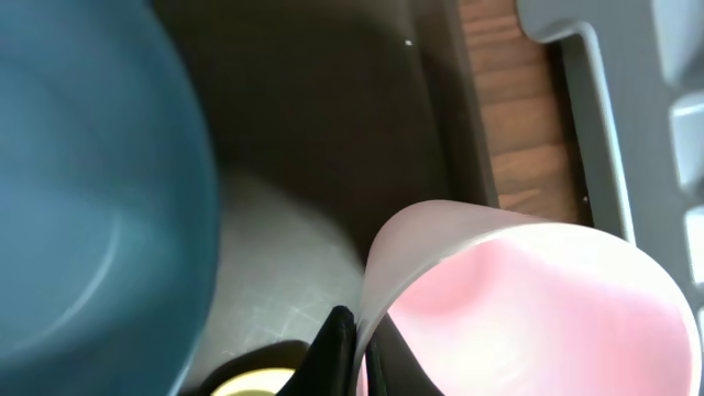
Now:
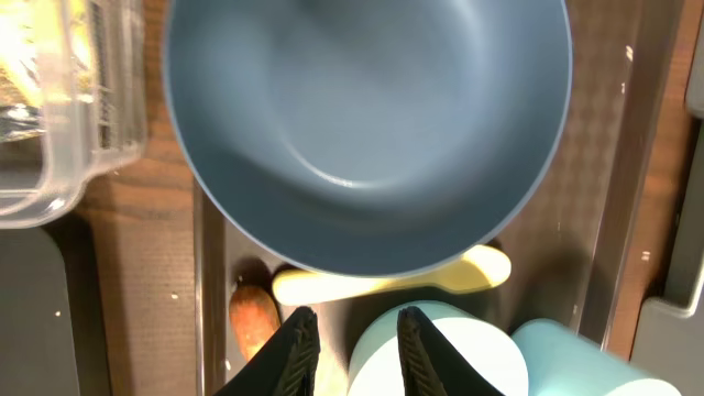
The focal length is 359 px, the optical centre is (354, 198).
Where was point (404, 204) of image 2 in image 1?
[81, 358]
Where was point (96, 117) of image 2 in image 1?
out of view
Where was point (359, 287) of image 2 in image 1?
out of view
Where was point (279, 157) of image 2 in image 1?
out of view
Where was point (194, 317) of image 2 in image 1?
out of view
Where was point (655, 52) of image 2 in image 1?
out of view
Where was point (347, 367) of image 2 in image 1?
out of view
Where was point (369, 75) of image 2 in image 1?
out of view
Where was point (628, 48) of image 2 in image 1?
out of view
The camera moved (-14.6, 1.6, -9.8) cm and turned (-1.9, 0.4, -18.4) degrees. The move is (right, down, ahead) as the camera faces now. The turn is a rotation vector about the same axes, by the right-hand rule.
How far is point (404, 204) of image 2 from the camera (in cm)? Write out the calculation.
Match in image 1: (81, 358)
Lens distortion: small
With the camera's turn undone = (81, 358) rotated by (1.9, -0.4, 18.4) degrees = (45, 251)
Disparity in x = 45 - 404 = -359 px
Pixels from centre = 45 - 354 = -309 px
Depth = (focal length * move right - pixels from centre * move ahead) / disparity = (359 * (-14.6) - (-309) * (-9.8)) / (-359) = (-5241.4 - 3028.2) / (-359) = -8269.6 / (-359) = 23.0 cm
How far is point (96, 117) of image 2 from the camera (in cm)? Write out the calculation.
Match in image 1: out of view, so can't triangulate
Depth ~ 13.3 cm
